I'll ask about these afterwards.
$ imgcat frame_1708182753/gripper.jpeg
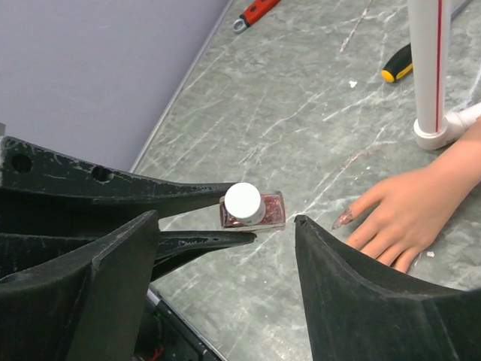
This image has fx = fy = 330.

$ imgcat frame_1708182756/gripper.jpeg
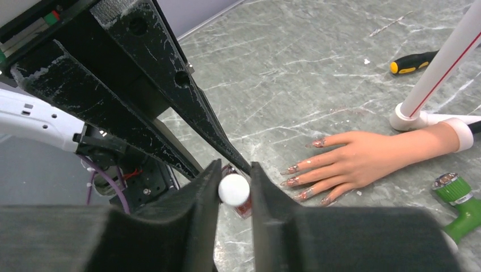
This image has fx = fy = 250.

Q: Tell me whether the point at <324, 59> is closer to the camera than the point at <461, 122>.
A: No.
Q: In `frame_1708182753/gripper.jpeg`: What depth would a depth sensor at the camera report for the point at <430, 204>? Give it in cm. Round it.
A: 35 cm.
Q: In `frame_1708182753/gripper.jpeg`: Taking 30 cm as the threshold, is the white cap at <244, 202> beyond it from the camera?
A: No.
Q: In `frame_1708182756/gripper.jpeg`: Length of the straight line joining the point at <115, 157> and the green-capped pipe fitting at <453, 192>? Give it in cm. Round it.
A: 50 cm.
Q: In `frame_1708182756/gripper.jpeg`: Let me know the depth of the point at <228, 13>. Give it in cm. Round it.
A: 62 cm.
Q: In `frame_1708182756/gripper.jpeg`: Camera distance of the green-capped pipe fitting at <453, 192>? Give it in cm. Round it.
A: 33 cm.
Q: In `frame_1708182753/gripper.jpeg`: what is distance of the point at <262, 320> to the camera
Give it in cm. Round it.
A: 44 cm.
